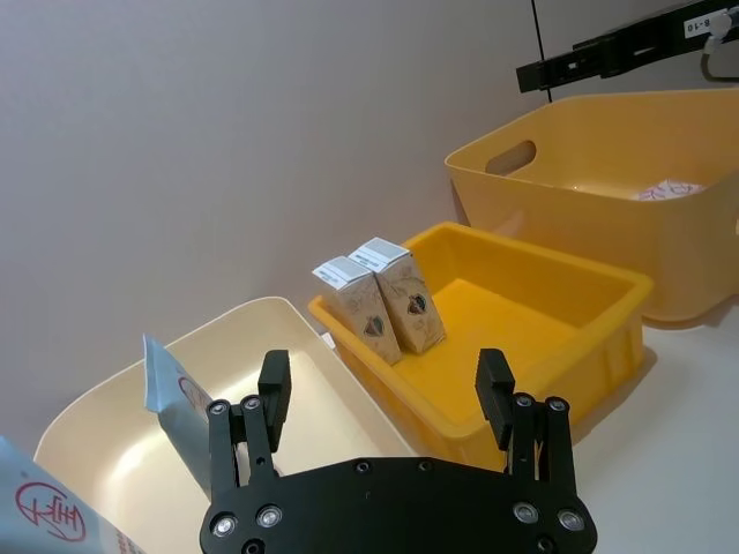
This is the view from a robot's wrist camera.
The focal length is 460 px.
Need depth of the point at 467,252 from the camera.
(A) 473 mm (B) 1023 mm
(A)
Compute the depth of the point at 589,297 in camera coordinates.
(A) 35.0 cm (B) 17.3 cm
(A)
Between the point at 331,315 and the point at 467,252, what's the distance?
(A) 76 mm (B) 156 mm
(B)
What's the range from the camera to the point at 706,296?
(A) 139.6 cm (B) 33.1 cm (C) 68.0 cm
(B)
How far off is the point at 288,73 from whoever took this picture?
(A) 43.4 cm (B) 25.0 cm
(A)
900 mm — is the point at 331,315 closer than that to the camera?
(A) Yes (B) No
(A)
